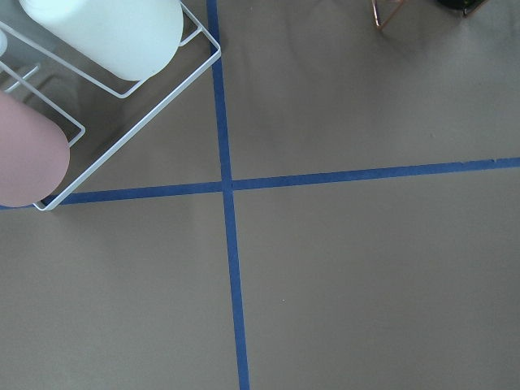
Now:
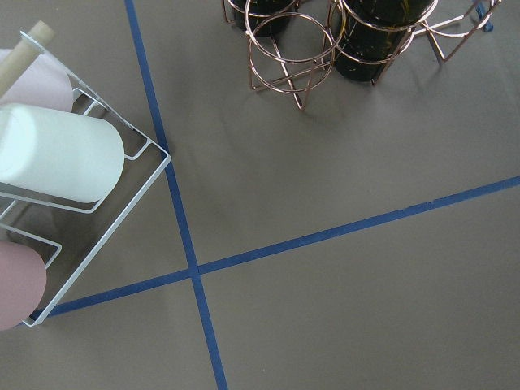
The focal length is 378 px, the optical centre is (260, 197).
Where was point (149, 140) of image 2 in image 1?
[201, 28]
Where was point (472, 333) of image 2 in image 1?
[500, 302]
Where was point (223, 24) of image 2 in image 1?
out of view
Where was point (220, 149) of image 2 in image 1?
[278, 54]
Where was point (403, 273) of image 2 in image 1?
[447, 229]
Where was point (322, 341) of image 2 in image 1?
[348, 282]
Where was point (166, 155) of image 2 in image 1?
[217, 49]
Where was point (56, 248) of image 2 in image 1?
[79, 130]
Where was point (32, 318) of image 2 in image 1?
[43, 202]
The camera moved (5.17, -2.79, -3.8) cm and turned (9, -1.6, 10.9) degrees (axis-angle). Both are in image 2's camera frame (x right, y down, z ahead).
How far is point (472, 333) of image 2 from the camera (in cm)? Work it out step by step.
Same point in image 1: (500, 302)
Lens distortion: small
Corrected for the turn = (500, 302) rotated by (-9, 1.6, -10.9) degrees = (550, 319)
Disparity in x = 550 - 472 = 78 px
Pixels from centre = 550 - 260 = 290 px
Depth = (focal length * move right - pixels from centre * move ahead) / disparity = (378 * 5.17 - 290 * (-3.8)) / 78 = (1954.26 - (-1102)) / 78 = 3056.26 / 78 = 39.2 cm
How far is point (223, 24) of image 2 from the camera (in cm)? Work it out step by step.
Same point in image 1: out of view, so can't triangulate
Estimated depth: about 44.4 cm
